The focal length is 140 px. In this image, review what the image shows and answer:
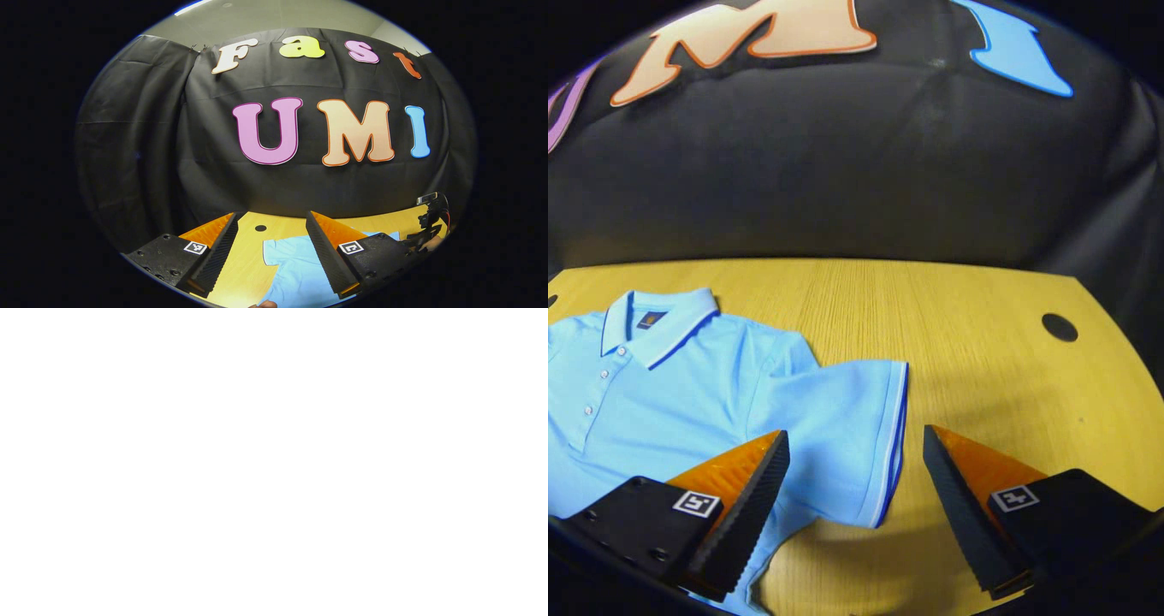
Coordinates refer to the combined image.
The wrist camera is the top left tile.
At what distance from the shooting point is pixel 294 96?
19.22 inches

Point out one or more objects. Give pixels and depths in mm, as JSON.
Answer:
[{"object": "desk", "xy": [244, 256], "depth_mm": 349}]

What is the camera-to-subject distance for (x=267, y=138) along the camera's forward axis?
54.1 centimetres

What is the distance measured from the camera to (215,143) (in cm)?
60.4

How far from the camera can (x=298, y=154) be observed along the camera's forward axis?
52.5cm

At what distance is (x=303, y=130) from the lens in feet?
1.65

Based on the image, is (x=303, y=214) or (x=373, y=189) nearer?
(x=373, y=189)

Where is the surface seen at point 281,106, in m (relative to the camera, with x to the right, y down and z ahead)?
(0.030, -0.219, 0.487)

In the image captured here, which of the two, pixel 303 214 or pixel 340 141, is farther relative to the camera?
pixel 303 214

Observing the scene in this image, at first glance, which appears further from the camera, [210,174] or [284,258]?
[210,174]

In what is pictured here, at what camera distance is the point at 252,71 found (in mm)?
523

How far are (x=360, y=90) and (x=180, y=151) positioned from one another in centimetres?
94.1

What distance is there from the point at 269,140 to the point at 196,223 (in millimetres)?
763

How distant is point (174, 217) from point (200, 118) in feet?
2.13

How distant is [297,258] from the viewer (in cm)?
33.5

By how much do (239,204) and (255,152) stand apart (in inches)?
13.73

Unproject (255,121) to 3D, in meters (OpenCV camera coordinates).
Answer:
(-0.073, -0.162, 0.532)

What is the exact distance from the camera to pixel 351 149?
469mm
